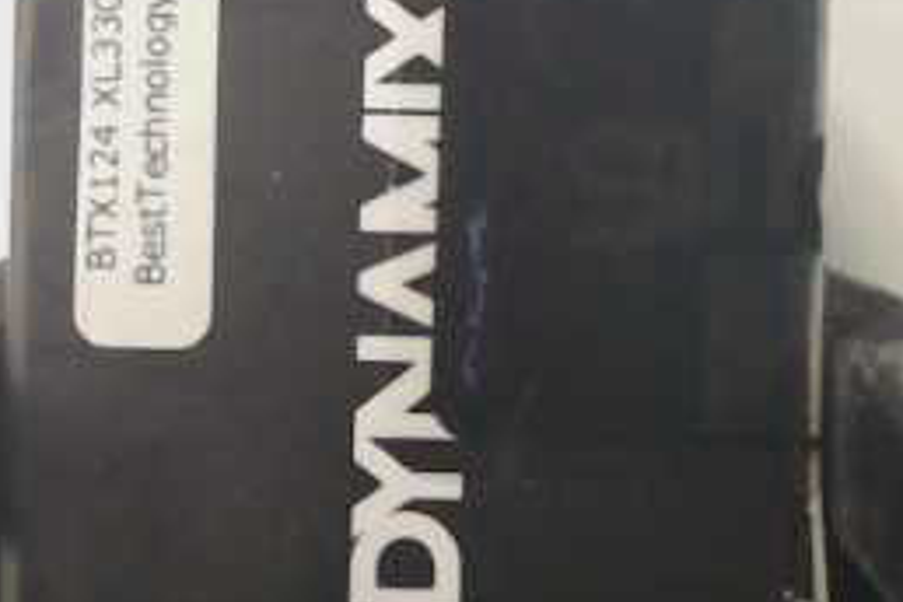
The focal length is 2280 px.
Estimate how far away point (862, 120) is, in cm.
18.4
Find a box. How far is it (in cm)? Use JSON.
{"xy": [414, 271], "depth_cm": 13.8}
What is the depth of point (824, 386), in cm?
13.7
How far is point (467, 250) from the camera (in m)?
0.137
